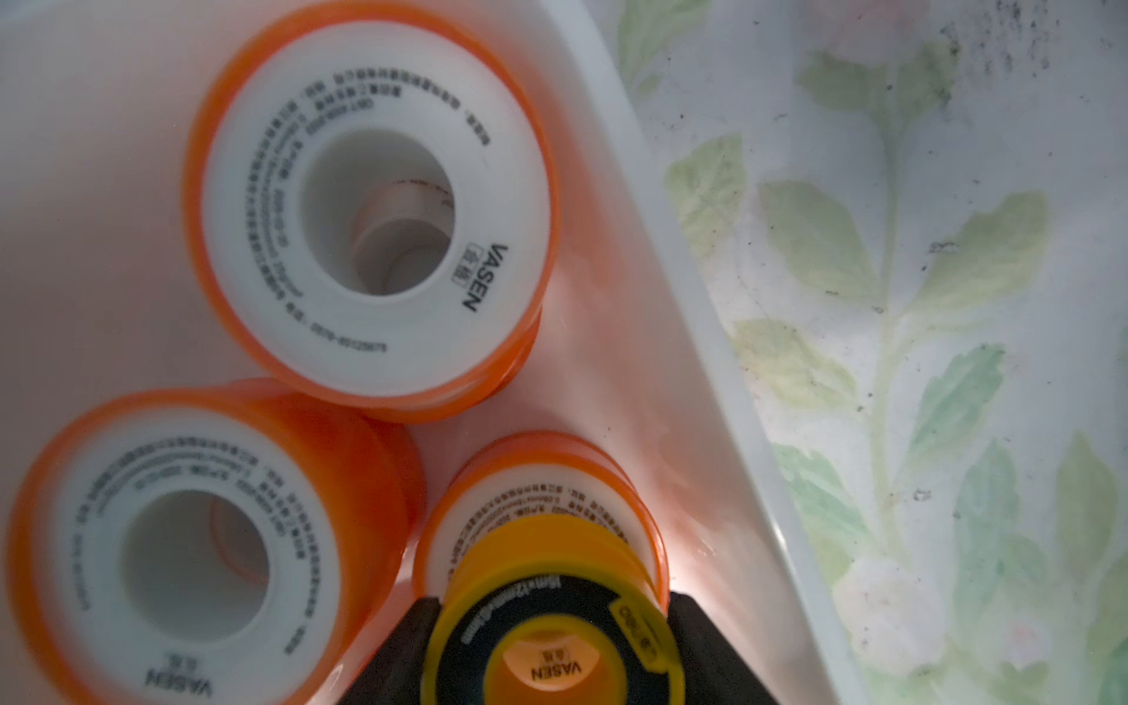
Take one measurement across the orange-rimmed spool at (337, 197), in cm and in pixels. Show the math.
Real span ≈ 6.6 cm
Edges: (186, 161), (555, 251)
Apparent span = √((555 - 186)² + (251 - 161)²) = 380 px
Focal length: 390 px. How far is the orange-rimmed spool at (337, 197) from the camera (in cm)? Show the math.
Depth = focal length · real span / apparent span = 390 · 6.6 / 380 = 6.8 cm
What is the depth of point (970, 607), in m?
0.14
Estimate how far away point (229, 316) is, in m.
0.07
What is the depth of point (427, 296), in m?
0.07
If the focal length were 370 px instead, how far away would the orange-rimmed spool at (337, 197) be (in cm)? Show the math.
Depth = focal length · real span / apparent span = 370 · 6.6 / 380 = 6.4 cm
